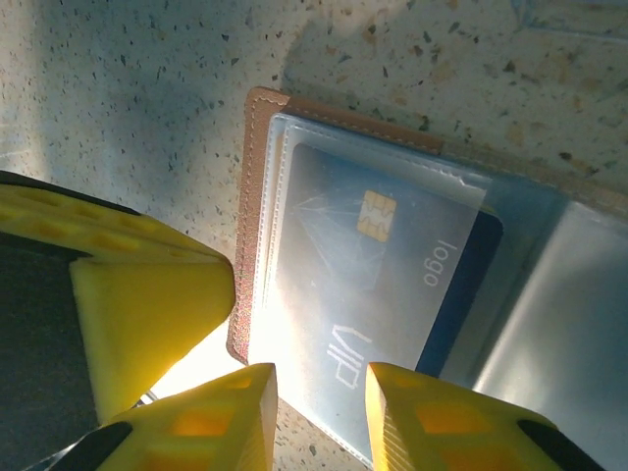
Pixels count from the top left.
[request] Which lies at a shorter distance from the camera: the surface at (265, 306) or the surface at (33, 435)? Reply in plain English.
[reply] Depth-wise, of the surface at (265, 306) and the surface at (33, 435), the nearer is the surface at (33, 435).
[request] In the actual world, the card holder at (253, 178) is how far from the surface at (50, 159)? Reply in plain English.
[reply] The distance of the card holder at (253, 178) from the surface at (50, 159) is about 18.6 cm.
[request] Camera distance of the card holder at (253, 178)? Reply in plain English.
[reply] From where the picture was taken, the card holder at (253, 178) is about 11.8 cm away.
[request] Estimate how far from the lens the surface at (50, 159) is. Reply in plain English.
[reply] The z-distance from the camera to the surface at (50, 159) is 23.2 cm.
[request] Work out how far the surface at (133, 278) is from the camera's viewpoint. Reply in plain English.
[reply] Looking through the camera, the surface at (133, 278) is about 7.6 cm away.
